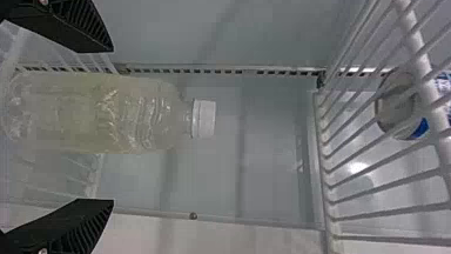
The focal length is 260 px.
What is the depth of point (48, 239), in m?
0.114
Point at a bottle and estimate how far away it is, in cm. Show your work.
Location: (83, 112)
Edges: (4, 110), (214, 115)
Size in pixels = √((214 - 4)² + (115 - 110)²) = 210 px
Actual size ≈ 15.1 cm
Depth = focal length × actual size / size in pixels = 260 × 15.1 / 210 = 18.7 cm
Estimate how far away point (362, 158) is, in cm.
31.7
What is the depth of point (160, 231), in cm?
29.3
